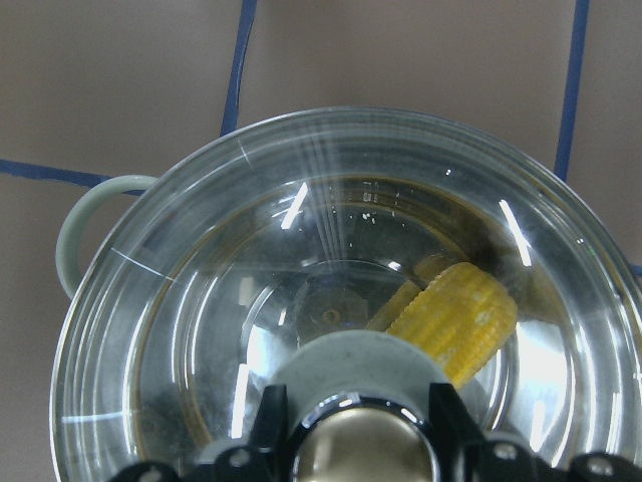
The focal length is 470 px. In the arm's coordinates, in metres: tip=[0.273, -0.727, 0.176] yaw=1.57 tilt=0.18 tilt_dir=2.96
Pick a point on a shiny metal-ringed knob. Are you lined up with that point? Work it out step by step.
Shiny metal-ringed knob: at (361, 458)
Where the gripper would land: (357, 409)
Gap right in the picture ≈ -0.002 m
Gap up in the picture ≈ -0.005 m
Picture right, in the arm's axes = (cos(yaw), sin(yaw)) = (cos(1.57), sin(1.57)) = (0.001, 1.000)
Picture up, in the arm's axes = (-sin(yaw), cos(yaw)) = (-1.000, 0.001)
Move = gap right * picture right + gap up * picture up = -0.002 * (0.001, 1.000) + (-0.005) * (-1.000, 0.001) = (0.005, -0.002) m
Goal = tip + move = (0.273, -0.727) + (0.005, -0.002) = (0.278, -0.729) m
Distance to move = sqrt(0.005^2 + (-0.002)^2) = 0.005 m
Lined up (within 0.02 m)? 0.005 < 0.02, so yes
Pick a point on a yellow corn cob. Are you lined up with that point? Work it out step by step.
Yellow corn cob: at (457, 316)
Where the gripper would land: (357, 409)
Gap right in the picture ≈ 0.060 m
Gap up in the picture ≈ 0.022 m
Picture right, in the arm's axes = (cos(yaw), sin(yaw)) = (cos(1.57), sin(1.57)) = (0.001, 1.000)
Picture up, in the arm's axes = (-sin(yaw), cos(yaw)) = (-1.000, 0.001)
Move = gap right * picture right + gap up * picture up = 0.060 * (0.001, 1.000) + 0.022 * (-1.000, 0.001) = (-0.022, 0.060) m
Goal = tip + move = (0.273, -0.727) + (-0.022, 0.060) = (0.251, -0.667) m
Distance to move = sqrt((-0.022)^2 + 0.060^2) = 0.064 m
Lined up (within 0.02 m)? 0.064 >= 0.02, so no
